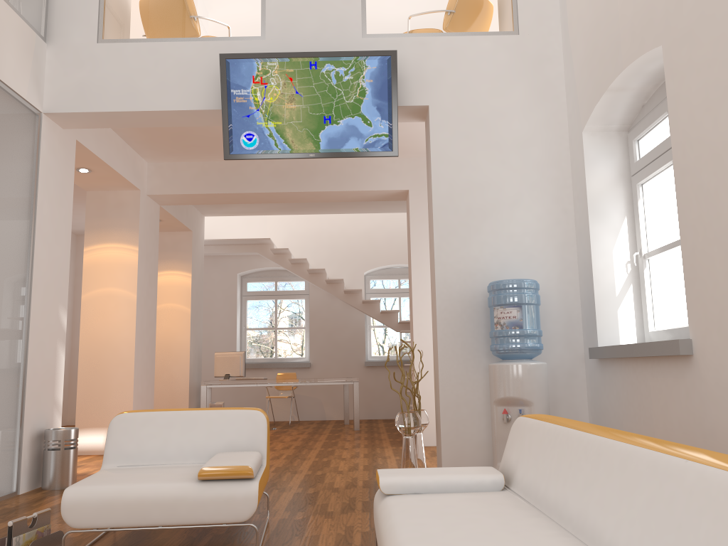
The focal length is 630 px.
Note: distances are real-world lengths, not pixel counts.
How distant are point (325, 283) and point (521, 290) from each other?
6480mm

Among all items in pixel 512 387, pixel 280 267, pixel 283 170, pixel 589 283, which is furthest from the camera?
pixel 280 267

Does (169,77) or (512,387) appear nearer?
(512,387)

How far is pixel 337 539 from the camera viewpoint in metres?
3.28

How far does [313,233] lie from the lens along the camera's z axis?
37.8 feet

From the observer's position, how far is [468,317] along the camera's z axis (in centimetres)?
488

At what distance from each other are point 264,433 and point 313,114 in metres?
2.56

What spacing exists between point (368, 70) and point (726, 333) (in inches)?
126

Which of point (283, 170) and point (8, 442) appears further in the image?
point (283, 170)

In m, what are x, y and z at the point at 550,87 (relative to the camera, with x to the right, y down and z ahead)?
(1.53, -1.51, 5.16)

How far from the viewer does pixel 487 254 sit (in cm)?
495

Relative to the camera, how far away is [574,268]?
16.2 feet

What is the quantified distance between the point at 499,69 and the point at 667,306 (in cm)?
229

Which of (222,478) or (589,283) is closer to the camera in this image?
(222,478)

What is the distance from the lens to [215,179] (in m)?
7.59

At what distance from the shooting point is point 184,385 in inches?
363

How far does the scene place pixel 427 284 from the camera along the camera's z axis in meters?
7.39

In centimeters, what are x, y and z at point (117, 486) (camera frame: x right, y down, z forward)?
(-117, 102, 300)

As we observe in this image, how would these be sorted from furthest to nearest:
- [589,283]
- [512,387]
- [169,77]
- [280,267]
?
[280,267] > [169,77] > [589,283] > [512,387]

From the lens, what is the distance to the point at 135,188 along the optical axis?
7.31m

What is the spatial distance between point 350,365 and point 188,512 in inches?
324

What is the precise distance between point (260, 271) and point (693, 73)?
9376 millimetres

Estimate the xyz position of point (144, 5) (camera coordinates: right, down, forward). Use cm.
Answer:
(-185, -225, 530)
